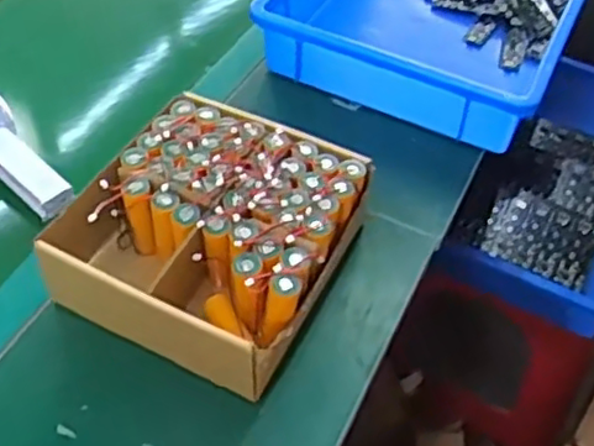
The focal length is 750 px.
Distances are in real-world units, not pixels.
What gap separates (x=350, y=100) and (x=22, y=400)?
16.18 inches

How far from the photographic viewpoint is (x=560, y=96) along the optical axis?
52.08 inches

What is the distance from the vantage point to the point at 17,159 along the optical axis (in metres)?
0.670

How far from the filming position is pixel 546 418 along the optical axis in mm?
1154

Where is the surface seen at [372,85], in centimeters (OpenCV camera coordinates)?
(7.4, -13.5, 73.1)

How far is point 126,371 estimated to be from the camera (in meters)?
0.564

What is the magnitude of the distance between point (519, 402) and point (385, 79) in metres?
0.656

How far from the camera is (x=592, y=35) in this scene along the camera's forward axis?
1611 mm

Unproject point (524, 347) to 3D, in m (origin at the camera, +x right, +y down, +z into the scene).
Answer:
(0.338, 0.183, 1.137)

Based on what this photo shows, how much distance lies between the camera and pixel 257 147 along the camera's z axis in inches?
23.85

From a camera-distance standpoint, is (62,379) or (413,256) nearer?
(62,379)

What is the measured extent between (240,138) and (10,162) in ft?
0.704

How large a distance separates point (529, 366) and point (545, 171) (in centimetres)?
30.2

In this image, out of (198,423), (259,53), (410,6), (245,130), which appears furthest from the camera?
(410,6)

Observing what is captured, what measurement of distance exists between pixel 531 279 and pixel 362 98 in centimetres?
33.2

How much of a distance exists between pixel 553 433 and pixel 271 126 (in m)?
0.777

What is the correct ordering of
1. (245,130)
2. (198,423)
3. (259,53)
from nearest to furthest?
(198,423)
(245,130)
(259,53)

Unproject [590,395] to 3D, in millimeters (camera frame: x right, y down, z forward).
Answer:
(419, 244, 1097)

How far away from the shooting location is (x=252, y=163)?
59.4cm

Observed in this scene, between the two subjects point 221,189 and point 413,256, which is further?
point 413,256

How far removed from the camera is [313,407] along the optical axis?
56.9 cm

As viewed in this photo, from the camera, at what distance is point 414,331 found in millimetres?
1229

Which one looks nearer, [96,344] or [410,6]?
[96,344]
